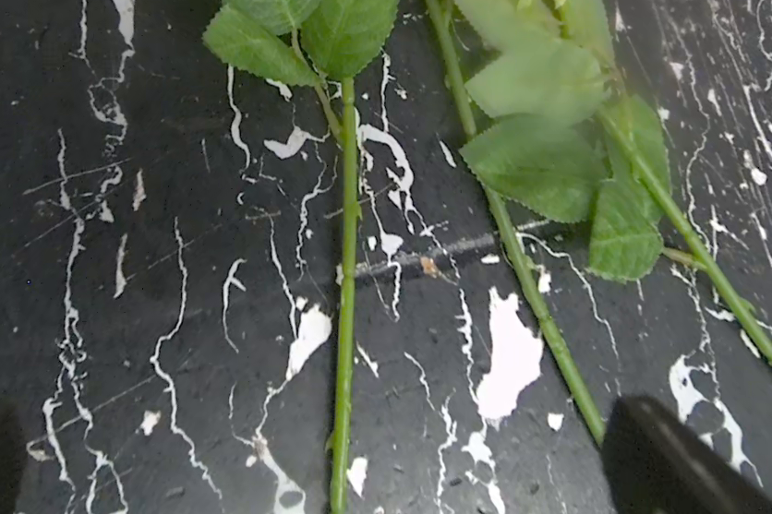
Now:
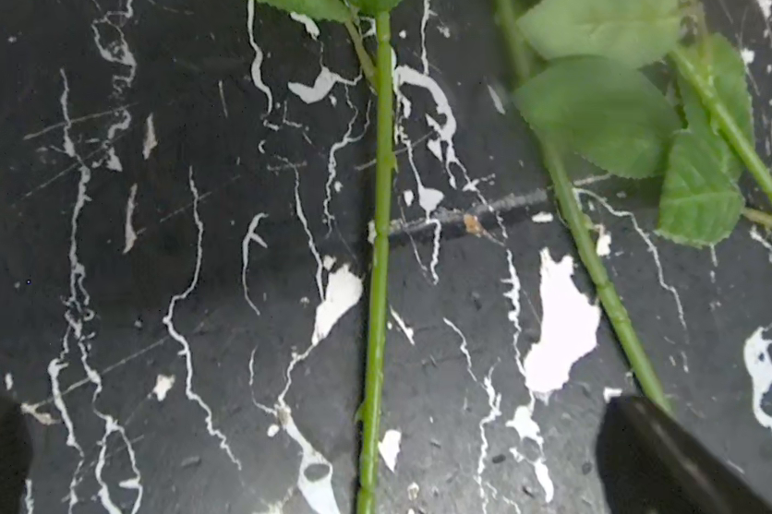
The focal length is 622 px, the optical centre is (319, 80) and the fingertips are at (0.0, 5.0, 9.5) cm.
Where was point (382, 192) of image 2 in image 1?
[349, 238]
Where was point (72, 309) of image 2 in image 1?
[66, 351]
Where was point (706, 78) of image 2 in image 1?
[627, 134]
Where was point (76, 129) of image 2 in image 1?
[71, 184]
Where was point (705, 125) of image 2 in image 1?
[627, 175]
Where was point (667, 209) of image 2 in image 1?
[595, 250]
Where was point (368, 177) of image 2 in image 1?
[336, 225]
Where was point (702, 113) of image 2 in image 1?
[625, 164]
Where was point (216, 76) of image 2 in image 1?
[199, 134]
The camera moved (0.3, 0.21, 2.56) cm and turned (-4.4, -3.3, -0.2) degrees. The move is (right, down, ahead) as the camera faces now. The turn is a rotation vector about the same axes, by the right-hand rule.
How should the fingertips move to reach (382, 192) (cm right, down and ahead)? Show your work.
Match in image 1: (349, 238)
Lens distortion: small
Without the rotation = (349, 238) rotated by (4.4, 3.3, 0.2) degrees = (384, 189)
Shift in y = 189 − 192 = -3 px, too small to triangulate
Depth by eye ≈ 19.0 cm
Right of the camera ≈ 1.9 cm
Down from the camera ≈ 3.2 cm
From the fingertips = (right, down, depth) − fingertips = (1.9, 3.2, 19.0) − (0.0, 5.0, 9.5) = (1.9, -1.8, 9.5) cm
Between the fingers? no
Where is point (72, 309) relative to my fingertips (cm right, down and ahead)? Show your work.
Match in image 1: (66, 351)
Lens distortion: small
Without the rotation = (66, 351) rotated by (4.4, 3.3, 0.2) degrees = (113, 290)
Shift in x = 113 − 72 = 41 px
Pixels from centre = 113 − 319 = -206 px
Depth = (focal length × move right − pixels from centre × move ahead) ÷ shift = (622 × 0.3 − (-206) × 2.56) ÷ 41 = (186.6 − (-527.36)) ÷ 41 = 713.96 ÷ 41 = 17.4 cm
Right of the camera ≈ -6.9 cm
Down from the camera ≈ 6.0 cm
From the fingertips = (right, down, depth) − fingertips = (-6.9, 6.0, 17.4) − (0.0, 5.0, 9.5) = (-6.9, 1.0, 7.9) cm
Between the fingers? no
